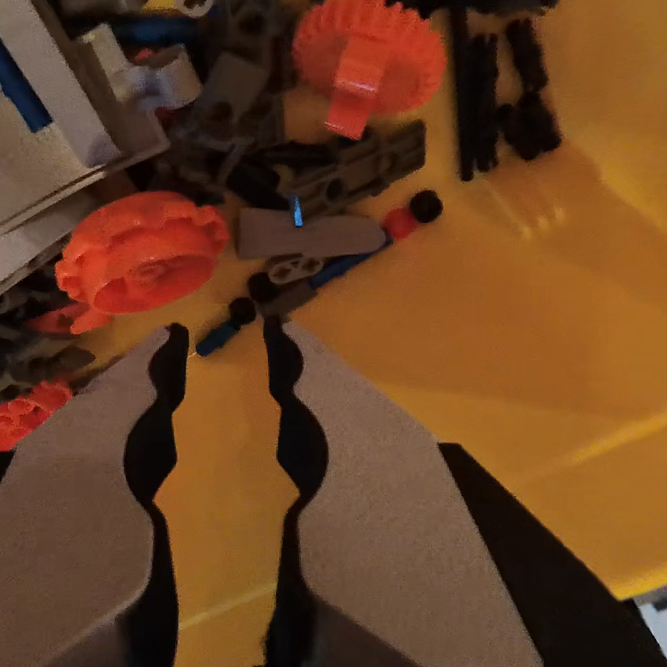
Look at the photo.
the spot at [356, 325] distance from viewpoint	6.4 in
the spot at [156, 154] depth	4.7 in
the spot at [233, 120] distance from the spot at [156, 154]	0.7 in
